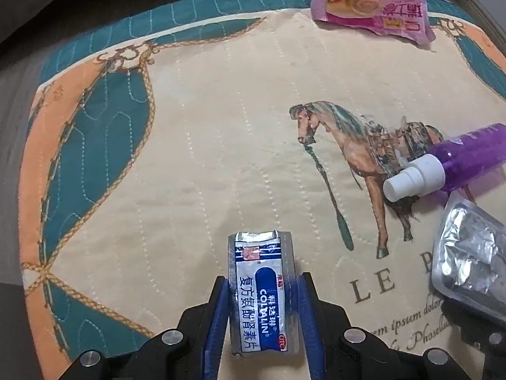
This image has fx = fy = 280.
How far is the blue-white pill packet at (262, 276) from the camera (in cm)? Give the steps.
Real size ~ 5.1 cm
Opposite edges: (261, 232), (265, 350)
Size in pixels = sqrt((265 - 261)**2 + (350 - 232)**2) = 118 px
Depth = focal length * real size / size in pixels = 280 * 5.1 / 118 = 12.1 cm
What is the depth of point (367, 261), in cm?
14.7
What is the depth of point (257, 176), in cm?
15.8
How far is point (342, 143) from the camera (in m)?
0.167
